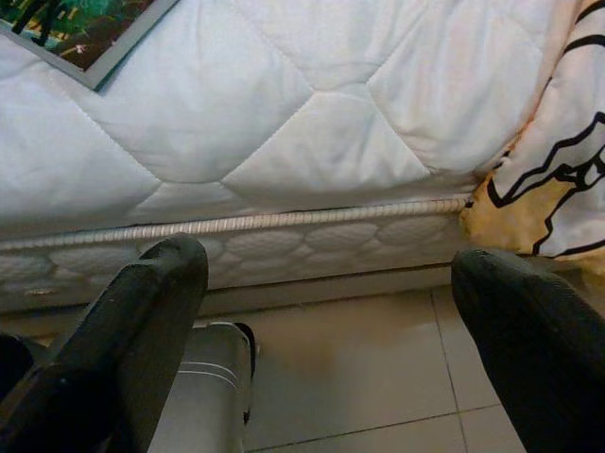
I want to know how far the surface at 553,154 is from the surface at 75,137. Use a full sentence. The direct distance between the surface at 553,154 and the surface at 75,137 works out to 322 mm.
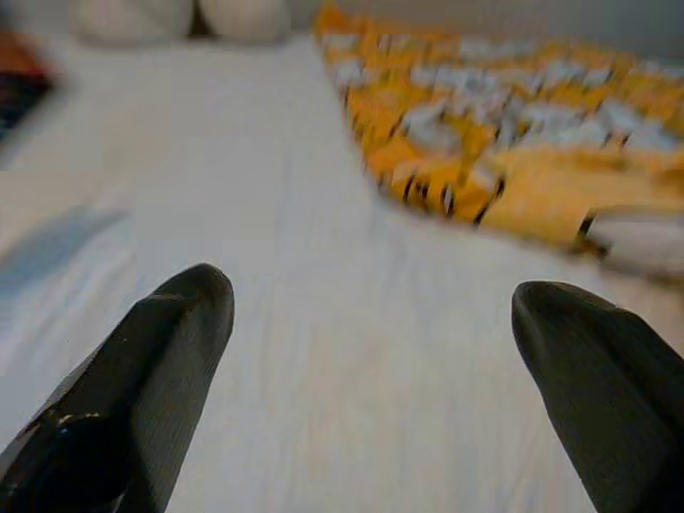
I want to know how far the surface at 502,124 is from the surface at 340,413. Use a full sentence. The direct distance between the surface at 502,124 and the surface at 340,413 works out to 488 mm.
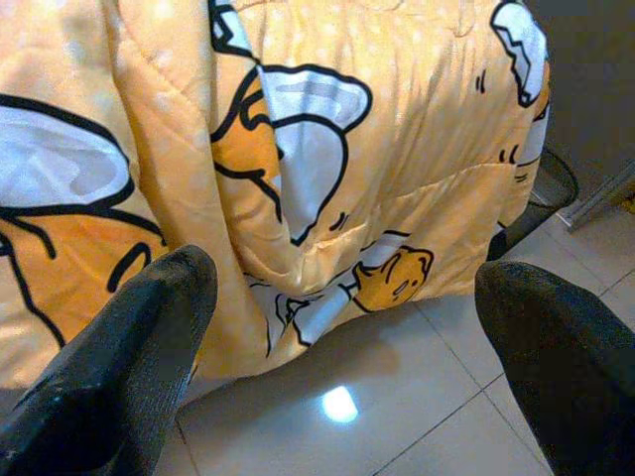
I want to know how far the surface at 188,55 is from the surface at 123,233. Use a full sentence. The direct distance between the surface at 188,55 and the surface at 123,233 works out to 110 mm.
